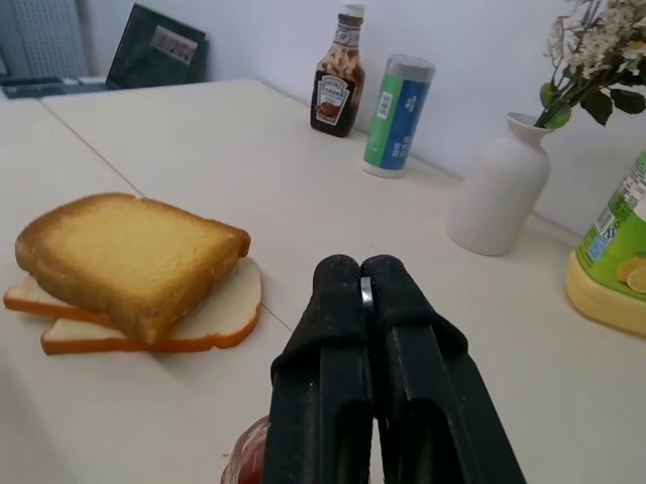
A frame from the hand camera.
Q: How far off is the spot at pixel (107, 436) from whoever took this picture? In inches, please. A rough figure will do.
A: approximately 9 in
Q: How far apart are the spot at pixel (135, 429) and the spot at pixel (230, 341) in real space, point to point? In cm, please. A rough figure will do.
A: approximately 8 cm
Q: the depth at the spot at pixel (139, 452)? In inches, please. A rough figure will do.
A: approximately 8 in
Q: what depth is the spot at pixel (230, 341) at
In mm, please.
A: approximately 274 mm
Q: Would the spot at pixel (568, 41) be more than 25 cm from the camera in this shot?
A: yes
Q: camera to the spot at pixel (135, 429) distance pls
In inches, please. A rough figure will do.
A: approximately 9 in
